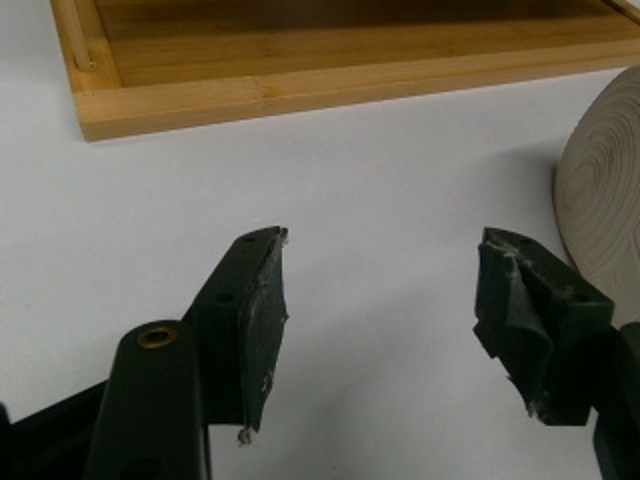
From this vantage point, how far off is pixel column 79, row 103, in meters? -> Seen from the camera, pixel column 79, row 103 lies at a depth of 0.185 meters.
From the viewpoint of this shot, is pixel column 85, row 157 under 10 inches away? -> Yes.
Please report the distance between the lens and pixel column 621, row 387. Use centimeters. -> Pixel column 621, row 387 appears at a camera distance of 6.4 centimeters.
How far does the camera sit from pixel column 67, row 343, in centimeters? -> From the viewpoint of this photo, pixel column 67, row 343 is 13.4 centimeters away.
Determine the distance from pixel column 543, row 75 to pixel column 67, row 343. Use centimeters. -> The real-world distance between pixel column 543, row 75 and pixel column 67, row 343 is approximately 30.8 centimeters.
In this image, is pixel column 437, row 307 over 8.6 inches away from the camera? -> No.
